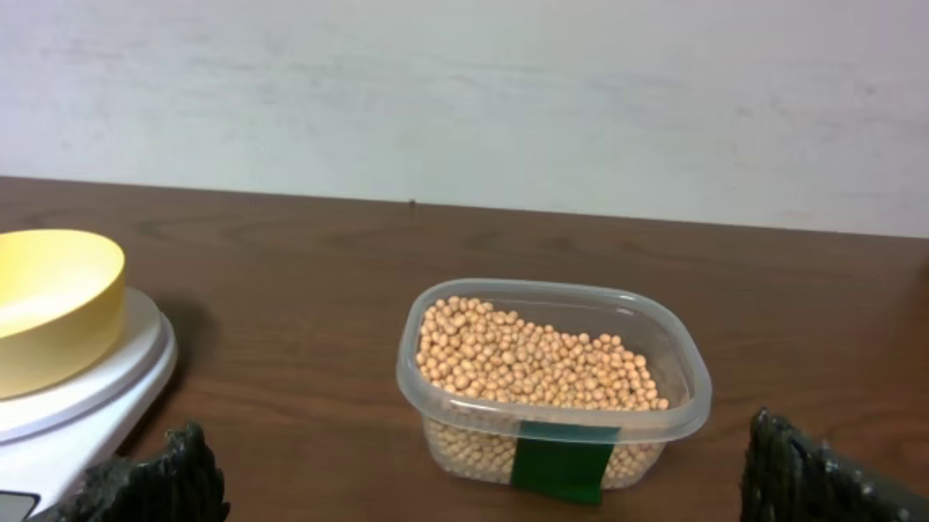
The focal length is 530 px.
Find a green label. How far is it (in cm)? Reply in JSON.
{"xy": [558, 465], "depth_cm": 26.6}
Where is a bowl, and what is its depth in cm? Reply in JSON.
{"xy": [38, 277], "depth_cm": 32.3}
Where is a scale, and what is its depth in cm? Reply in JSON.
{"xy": [30, 438], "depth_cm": 26.4}
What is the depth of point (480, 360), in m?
0.277
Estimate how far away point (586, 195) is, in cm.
60.5
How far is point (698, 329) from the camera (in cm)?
43.5
